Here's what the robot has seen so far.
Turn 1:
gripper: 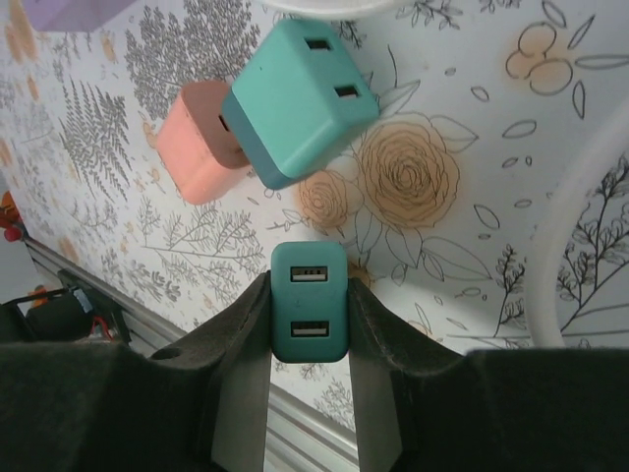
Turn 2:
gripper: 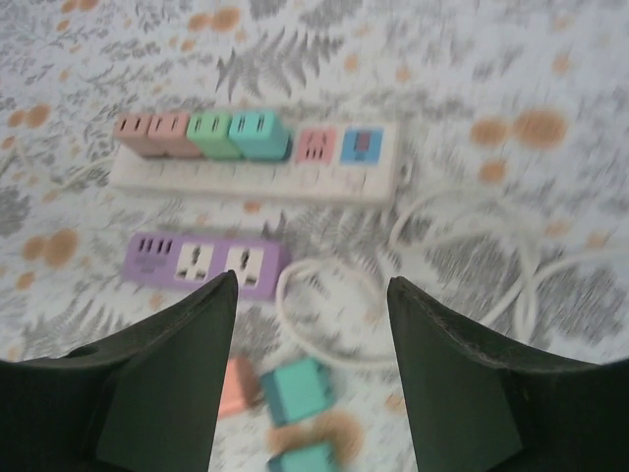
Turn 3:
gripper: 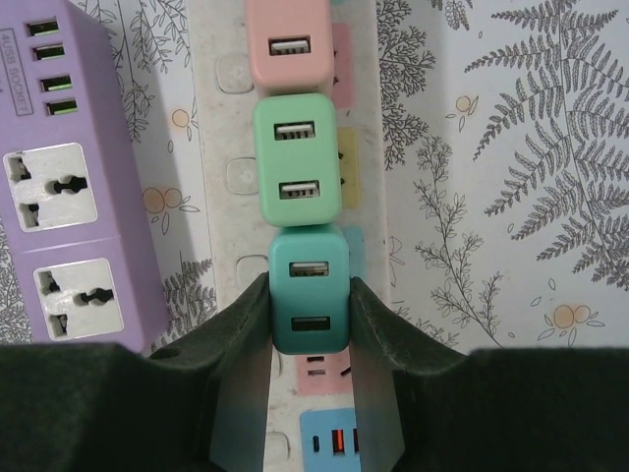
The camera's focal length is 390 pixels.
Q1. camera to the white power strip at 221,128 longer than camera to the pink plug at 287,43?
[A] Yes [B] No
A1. [A]

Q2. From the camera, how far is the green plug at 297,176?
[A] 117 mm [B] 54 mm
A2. [A]

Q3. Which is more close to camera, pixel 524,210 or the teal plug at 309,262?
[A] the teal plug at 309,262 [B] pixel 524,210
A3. [A]

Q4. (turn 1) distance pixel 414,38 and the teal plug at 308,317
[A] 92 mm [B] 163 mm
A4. [A]

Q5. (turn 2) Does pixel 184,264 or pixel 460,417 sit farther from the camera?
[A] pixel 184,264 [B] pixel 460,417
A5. [A]

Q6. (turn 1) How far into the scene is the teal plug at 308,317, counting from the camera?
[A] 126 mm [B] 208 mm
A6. [A]

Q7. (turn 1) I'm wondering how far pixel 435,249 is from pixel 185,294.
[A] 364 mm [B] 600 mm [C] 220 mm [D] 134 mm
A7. [C]

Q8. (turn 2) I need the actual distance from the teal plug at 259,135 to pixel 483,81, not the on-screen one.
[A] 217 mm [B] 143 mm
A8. [A]

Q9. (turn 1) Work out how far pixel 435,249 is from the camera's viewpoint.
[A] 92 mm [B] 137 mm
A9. [B]

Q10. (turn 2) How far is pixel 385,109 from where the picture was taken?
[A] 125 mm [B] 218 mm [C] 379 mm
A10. [C]

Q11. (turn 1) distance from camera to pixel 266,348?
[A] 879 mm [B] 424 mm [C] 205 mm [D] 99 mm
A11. [D]

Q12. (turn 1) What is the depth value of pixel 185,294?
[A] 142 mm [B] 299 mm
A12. [B]

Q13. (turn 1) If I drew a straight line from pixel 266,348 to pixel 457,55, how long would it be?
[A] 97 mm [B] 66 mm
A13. [A]

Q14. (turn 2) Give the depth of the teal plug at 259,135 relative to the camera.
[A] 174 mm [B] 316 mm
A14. [B]

